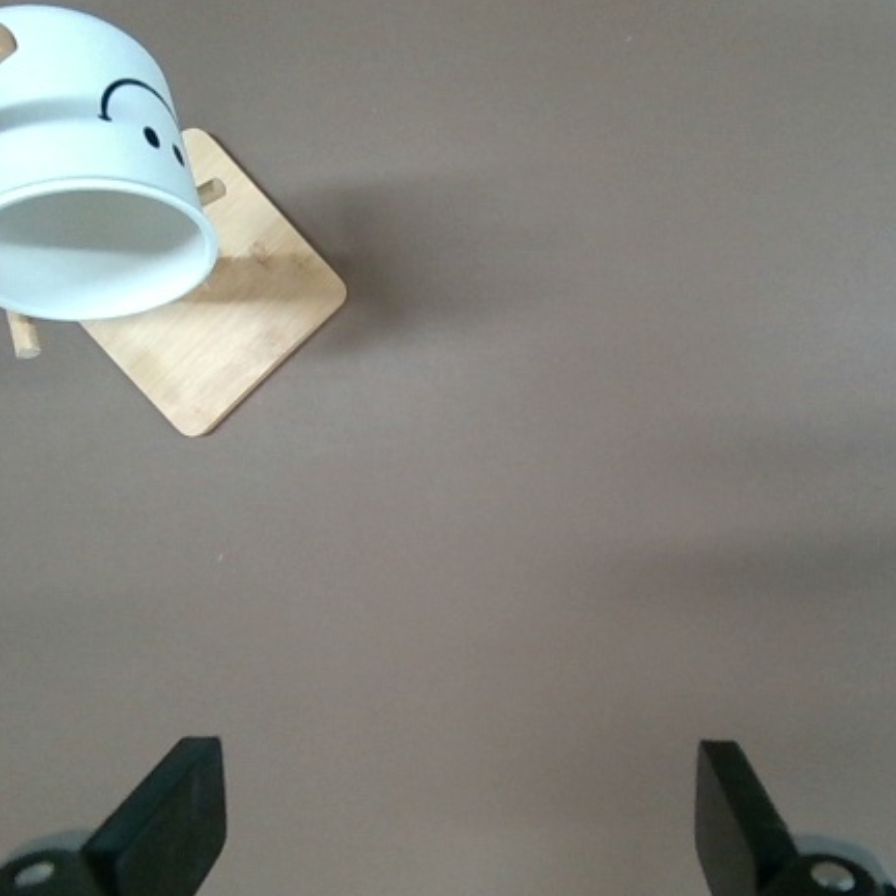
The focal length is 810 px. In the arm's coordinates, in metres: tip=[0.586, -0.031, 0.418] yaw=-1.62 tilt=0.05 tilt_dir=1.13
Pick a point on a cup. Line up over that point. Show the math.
Cup: pixel (63, 179)
Going straight down, the gripper lands at: (522, 524)
Gap right in the picture ≈ -0.146 m
Gap up in the picture ≈ 0.160 m
Picture right, in the arm's axes = (cos(yaw), sin(yaw)) = (cos(-1.62), sin(-1.62)) = (-0.049, -0.999)
Picture up, in the arm's axes = (-sin(yaw), cos(yaw)) = (0.999, -0.049)
Move = gap right × picture right + gap up × picture up = -0.146 × (-0.049, -0.999) + 0.160 × (0.999, -0.049) = (0.167, 0.138) m
Target = tip + move = (0.586, -0.031) + (0.167, 0.138) = (0.753, 0.107) m
Length of the move = √(0.167² + 0.138²) = 0.217 m
Already lined up (within 0.02 m)? 0.217 ≥ 0.02, so no
